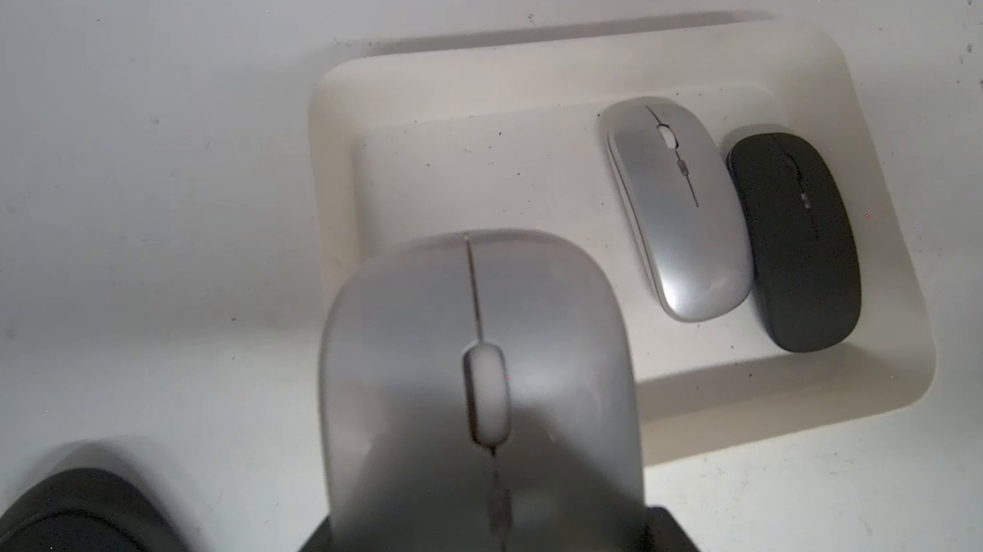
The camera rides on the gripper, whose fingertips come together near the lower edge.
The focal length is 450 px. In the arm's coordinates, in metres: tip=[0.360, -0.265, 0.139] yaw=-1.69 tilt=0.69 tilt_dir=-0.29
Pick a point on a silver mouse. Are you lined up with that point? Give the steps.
Silver mouse: at (480, 420)
Spot straight below the gripper: (507, 526)
Gap right in the picture ~ -0.009 m
Gap up in the picture ~ 0.023 m
Picture right, in the arm's axes = (cos(yaw), sin(yaw)) = (cos(-1.69), sin(-1.69)) = (-0.119, -0.993)
Picture up, in the arm's axes = (-sin(yaw), cos(yaw)) = (0.993, -0.119)
Move = gap right * picture right + gap up * picture up = -0.009 * (-0.119, -0.993) + 0.023 * (0.993, -0.119) = (0.024, 0.006) m
New position = tip + move = (0.360, -0.265) + (0.024, 0.006) = (0.384, -0.259) m
Length of the move = sqrt(0.024**2 + 0.006**2) = 0.025 m
Lined up (within 0.02 m)? 0.025 >= 0.02, so no
